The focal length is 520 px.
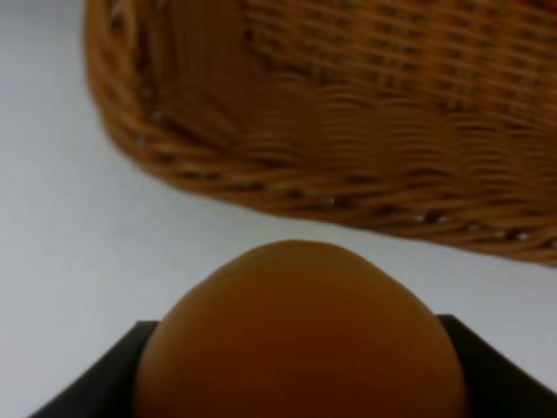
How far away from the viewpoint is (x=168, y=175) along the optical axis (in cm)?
13.5

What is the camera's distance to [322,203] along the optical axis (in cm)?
13.4

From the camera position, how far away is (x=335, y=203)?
0.442 ft

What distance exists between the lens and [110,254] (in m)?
0.202

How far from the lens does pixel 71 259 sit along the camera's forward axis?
0.657 ft

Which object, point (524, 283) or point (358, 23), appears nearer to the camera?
point (358, 23)

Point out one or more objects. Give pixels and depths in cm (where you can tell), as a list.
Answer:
- basket wall [365,131]
- orange [299,340]: 8.8 cm

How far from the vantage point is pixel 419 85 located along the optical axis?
18.6 centimetres

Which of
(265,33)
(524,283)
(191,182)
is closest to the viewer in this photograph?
(191,182)

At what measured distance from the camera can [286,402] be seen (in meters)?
0.082

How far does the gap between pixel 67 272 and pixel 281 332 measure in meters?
0.138

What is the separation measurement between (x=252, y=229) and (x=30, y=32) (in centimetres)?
10.4

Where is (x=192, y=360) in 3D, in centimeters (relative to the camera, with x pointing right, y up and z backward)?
(-1.4, -2.5, -8.9)

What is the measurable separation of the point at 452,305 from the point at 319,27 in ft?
0.414

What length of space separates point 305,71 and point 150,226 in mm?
82

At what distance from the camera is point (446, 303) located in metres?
0.223

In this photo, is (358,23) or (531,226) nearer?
(531,226)

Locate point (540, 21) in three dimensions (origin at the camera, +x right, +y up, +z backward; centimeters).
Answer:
(8.9, 6.5, -17.9)
